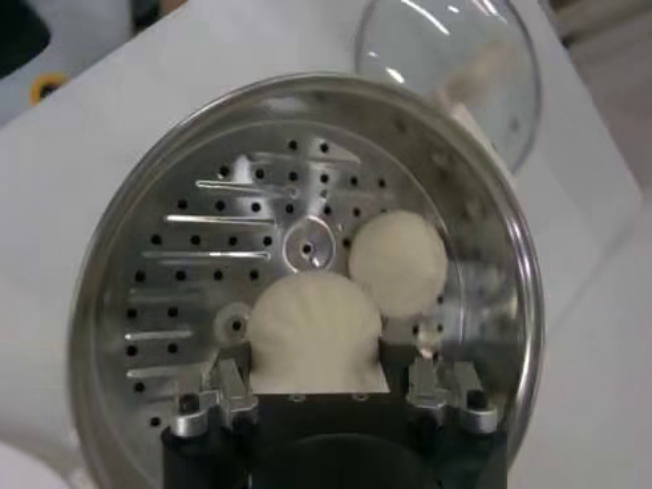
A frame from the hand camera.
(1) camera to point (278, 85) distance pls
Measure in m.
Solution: About 0.239 m.
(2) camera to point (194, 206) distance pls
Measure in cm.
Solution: About 28.3 cm.
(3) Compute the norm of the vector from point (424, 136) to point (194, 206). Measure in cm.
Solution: About 16.3 cm.
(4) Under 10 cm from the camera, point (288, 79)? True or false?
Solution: False.
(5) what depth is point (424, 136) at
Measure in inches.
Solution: About 12.1 in.
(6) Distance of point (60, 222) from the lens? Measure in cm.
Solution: About 37.1 cm.
